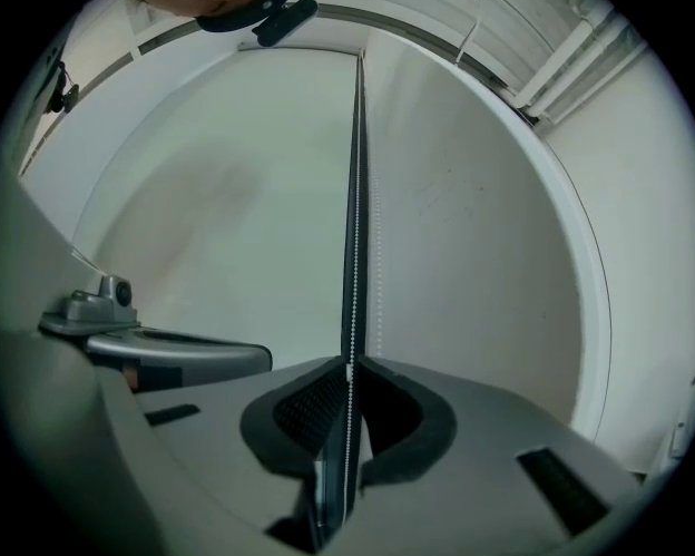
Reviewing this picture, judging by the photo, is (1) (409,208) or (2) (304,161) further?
(2) (304,161)

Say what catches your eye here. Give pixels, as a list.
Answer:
- chain (356, 216)

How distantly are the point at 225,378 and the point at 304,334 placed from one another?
0.135 metres

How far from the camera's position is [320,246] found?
0.775ft

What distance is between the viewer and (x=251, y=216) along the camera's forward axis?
8.74 inches

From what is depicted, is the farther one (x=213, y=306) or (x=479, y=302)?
(x=213, y=306)

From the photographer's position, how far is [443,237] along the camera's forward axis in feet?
0.310

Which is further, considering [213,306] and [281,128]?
[281,128]

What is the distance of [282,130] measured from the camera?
269 millimetres

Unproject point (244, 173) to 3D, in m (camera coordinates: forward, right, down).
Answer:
(0.233, -0.175, -0.177)

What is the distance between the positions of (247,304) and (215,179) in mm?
223

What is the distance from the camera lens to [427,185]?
112 mm

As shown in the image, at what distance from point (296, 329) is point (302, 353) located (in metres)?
0.032

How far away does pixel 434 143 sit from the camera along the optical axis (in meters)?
0.098

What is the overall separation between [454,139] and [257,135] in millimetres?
365

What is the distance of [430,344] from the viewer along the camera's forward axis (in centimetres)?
9.8

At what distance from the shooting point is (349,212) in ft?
0.872

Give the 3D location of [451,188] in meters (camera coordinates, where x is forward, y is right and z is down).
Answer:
(0.086, 0.063, -0.054)
